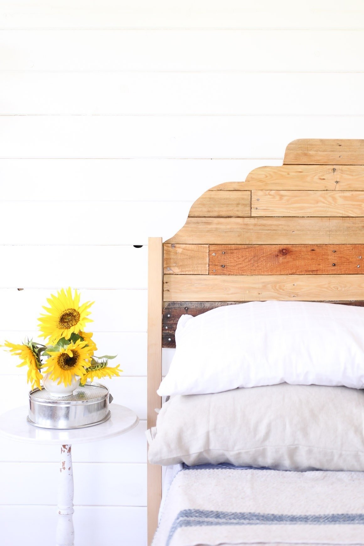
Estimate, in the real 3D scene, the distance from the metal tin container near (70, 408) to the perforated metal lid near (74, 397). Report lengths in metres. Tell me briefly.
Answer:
Just about 0.07 m.
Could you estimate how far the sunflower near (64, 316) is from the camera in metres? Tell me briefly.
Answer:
Its depth is about 2.48 m.
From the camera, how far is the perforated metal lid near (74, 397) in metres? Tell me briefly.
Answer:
Approximately 2.45 m.
